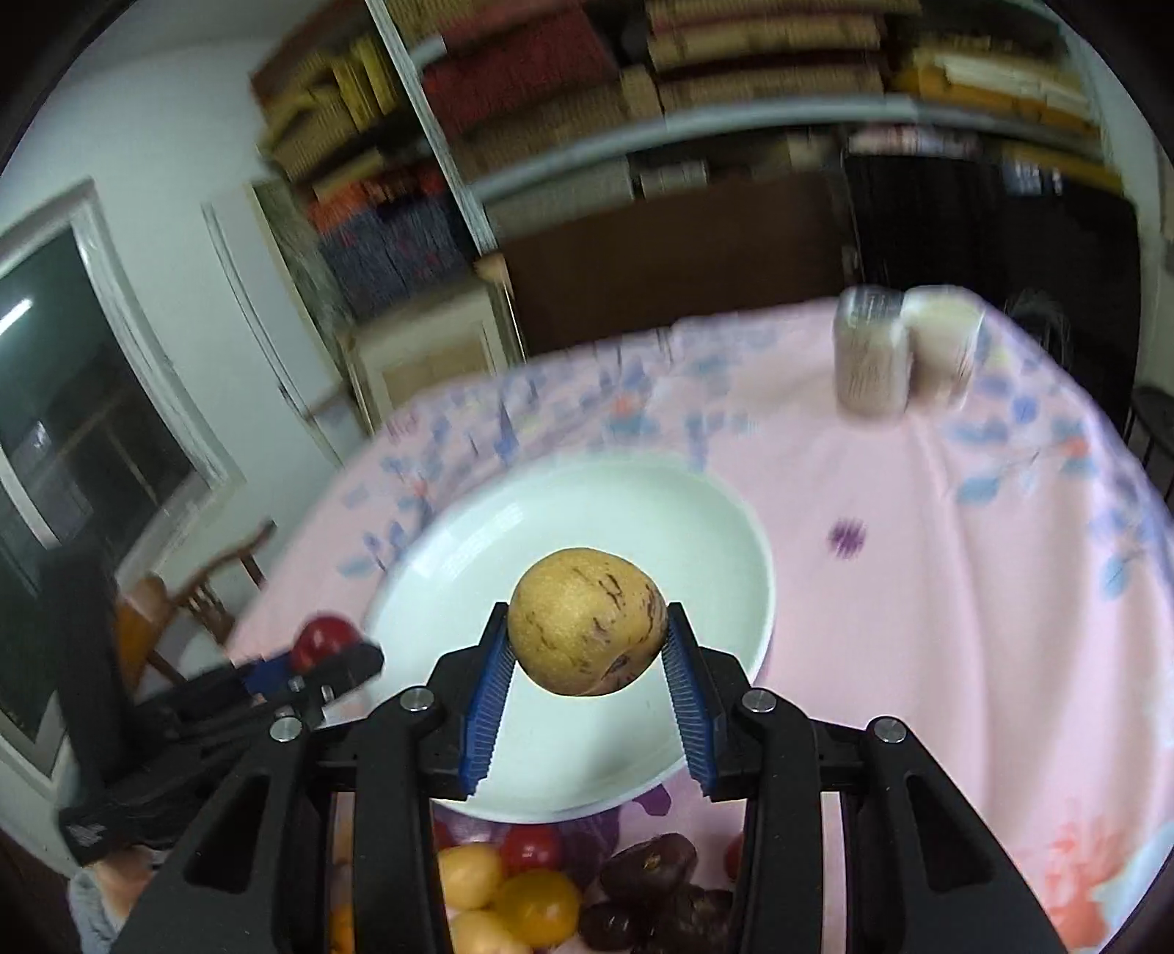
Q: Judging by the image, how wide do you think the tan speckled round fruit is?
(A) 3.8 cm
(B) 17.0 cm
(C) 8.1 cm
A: A
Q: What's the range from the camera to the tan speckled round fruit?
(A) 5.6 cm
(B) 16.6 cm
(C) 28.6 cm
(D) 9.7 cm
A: D
